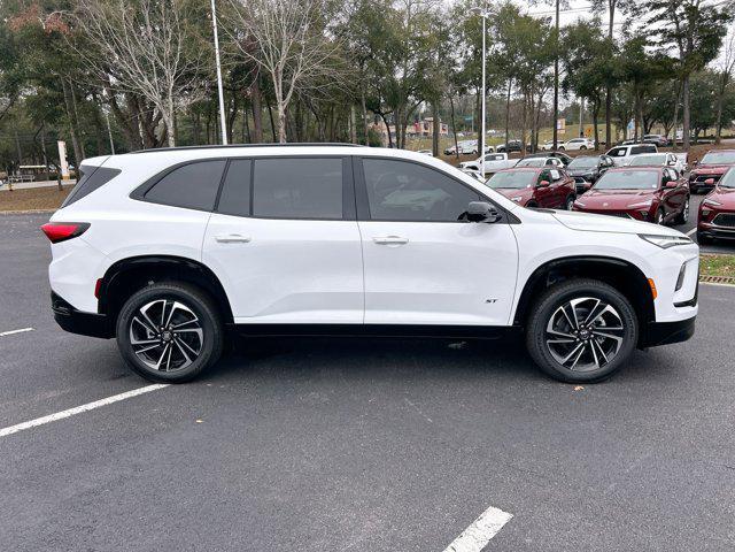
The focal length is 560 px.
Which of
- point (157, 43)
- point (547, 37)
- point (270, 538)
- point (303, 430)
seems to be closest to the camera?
point (270, 538)

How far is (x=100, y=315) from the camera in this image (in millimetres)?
4484

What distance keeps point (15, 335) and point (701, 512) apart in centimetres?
632

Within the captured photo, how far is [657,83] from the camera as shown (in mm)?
42562

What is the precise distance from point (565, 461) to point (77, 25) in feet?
90.0

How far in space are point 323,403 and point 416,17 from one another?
3513cm

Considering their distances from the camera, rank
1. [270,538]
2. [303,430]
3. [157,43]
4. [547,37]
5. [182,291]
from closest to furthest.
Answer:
[270,538] → [303,430] → [182,291] → [157,43] → [547,37]

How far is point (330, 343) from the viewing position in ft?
18.3

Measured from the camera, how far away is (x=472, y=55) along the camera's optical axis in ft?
129

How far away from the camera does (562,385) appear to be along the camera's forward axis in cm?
441

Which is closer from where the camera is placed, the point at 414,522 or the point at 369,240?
the point at 414,522

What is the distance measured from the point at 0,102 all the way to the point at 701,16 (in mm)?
46141

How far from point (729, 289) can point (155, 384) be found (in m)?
7.30

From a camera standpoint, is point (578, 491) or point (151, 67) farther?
point (151, 67)

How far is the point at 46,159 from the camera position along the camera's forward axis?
178 ft

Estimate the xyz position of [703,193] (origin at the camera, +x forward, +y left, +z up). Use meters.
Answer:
(19.02, -11.33, 2.77)

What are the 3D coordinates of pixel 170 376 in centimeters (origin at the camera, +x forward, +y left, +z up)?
(454, 158, -81)

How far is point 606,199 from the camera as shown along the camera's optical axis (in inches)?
442

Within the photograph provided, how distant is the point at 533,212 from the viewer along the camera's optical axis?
4.41 m

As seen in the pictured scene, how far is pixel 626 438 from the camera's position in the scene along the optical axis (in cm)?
356

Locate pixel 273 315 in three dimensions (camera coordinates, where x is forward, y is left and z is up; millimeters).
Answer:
(4410, 732, -310)

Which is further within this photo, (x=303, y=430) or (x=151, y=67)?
(x=151, y=67)

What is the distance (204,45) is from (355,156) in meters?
21.5
